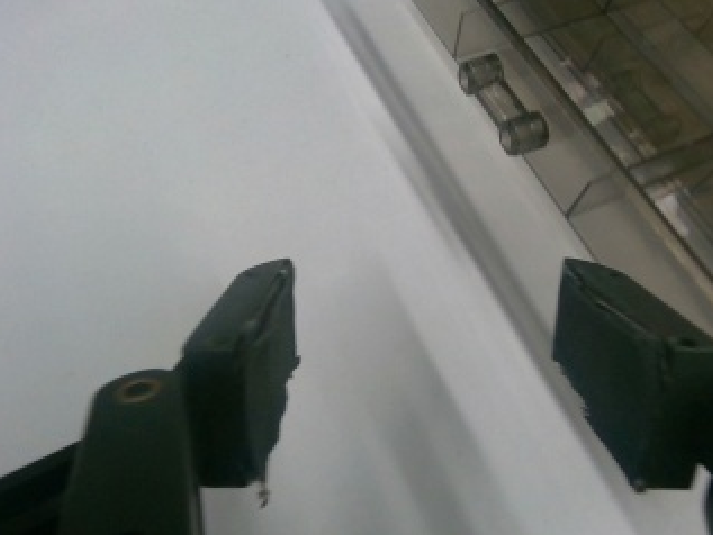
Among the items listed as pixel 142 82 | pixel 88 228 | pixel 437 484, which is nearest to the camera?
pixel 437 484

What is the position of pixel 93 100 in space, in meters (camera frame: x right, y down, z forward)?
(-0.100, -0.064, 0.191)

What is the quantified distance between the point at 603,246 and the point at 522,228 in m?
0.031

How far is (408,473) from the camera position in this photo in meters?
0.141

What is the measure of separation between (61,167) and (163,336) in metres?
0.075

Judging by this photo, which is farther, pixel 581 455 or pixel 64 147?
pixel 64 147

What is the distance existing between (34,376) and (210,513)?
67mm

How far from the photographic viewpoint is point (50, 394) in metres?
0.145

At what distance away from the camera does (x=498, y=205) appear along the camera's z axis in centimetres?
18.3

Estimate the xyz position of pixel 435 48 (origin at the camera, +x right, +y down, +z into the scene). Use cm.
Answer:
(3.6, -9.9, 21.8)

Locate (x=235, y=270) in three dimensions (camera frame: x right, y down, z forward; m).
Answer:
(-0.040, 0.001, 0.165)

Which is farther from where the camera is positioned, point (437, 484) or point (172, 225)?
point (172, 225)

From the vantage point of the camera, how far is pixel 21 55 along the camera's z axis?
19.7cm

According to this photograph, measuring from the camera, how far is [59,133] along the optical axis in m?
0.183

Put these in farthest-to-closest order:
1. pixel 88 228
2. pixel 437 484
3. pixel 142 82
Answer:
1. pixel 142 82
2. pixel 88 228
3. pixel 437 484

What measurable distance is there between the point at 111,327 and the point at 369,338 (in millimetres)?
80

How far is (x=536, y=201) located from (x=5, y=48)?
0.706ft

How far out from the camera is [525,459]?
144mm

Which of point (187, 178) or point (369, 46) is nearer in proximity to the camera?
point (187, 178)

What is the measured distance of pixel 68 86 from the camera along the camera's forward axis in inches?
7.59

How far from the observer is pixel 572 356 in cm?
8.9

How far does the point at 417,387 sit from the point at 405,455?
0.066 feet

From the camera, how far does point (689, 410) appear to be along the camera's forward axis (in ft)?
0.221
